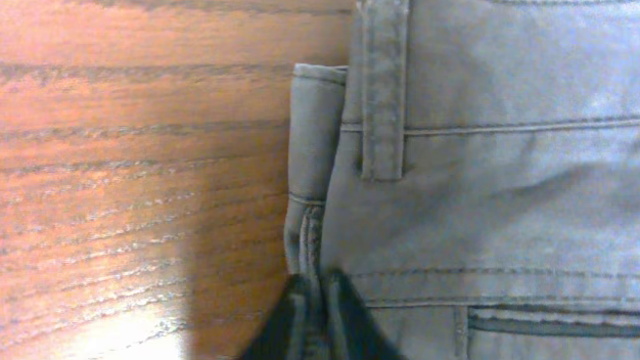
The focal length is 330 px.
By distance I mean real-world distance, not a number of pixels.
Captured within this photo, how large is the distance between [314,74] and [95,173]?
7.2 centimetres

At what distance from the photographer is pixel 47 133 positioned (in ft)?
0.307

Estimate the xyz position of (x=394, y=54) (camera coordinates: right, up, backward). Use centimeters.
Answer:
(2.3, 4.0, -10.5)

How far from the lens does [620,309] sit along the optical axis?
0.388ft

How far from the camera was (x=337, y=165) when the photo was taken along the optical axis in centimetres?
10.4

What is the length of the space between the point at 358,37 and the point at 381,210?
0.055 m

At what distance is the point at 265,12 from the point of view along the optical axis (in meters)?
0.105

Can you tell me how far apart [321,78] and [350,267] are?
0.198ft

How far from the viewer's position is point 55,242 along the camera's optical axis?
0.093 meters

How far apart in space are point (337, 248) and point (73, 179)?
81mm

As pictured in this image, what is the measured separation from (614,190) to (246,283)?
132mm

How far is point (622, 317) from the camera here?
0.387 feet

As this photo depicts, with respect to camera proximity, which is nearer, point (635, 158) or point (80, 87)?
point (80, 87)

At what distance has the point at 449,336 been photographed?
109 millimetres

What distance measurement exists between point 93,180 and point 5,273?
0.034m

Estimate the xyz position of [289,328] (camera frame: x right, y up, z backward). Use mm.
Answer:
(-6, -30, -66)

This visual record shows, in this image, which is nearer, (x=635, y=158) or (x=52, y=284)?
(x=52, y=284)

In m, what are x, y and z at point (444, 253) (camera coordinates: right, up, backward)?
(0.041, -0.024, -0.111)

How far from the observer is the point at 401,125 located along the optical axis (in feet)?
0.349

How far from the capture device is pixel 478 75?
11.0 cm
